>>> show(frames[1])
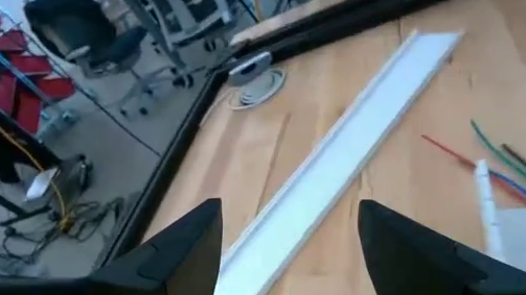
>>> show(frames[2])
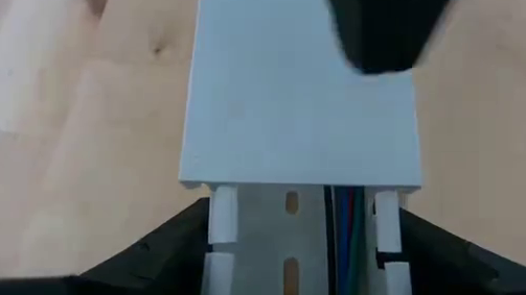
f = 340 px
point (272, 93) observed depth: 3 in.
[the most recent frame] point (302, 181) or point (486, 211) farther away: Point (486, 211).
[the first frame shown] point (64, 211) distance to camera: 94 in.
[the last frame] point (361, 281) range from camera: 4 in.
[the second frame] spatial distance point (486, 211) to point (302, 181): 4 in.
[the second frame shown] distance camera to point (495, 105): 6 in.
